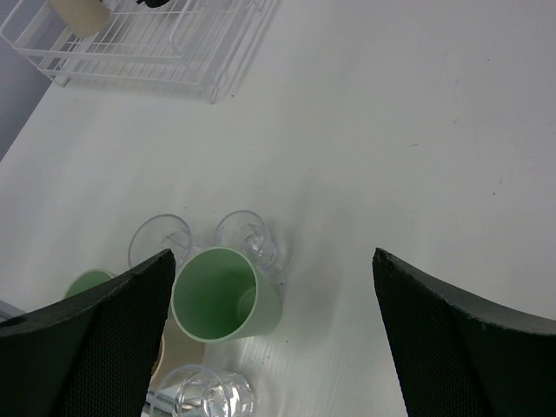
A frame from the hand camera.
Where does the larger mint-green cup at (224, 300) sit, left or right, with respect to the gripper?
Answer:
Left.
How much reach is still needed along the approach axis to get level with the larger mint-green cup at (224, 300)? Roughly is fine.
Answer:
0.10 meters.
